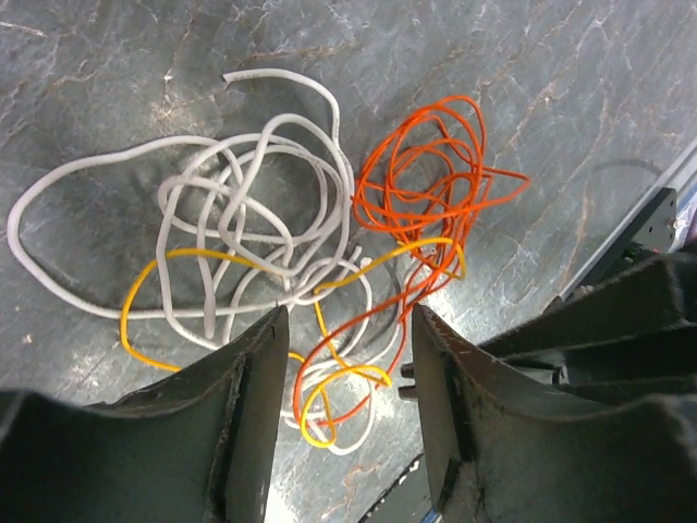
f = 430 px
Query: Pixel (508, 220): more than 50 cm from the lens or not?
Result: no
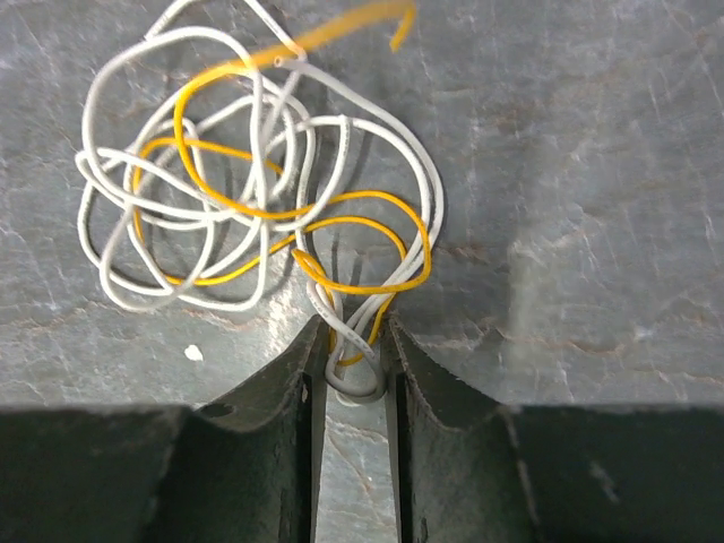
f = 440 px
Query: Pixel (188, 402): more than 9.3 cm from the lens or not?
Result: yes
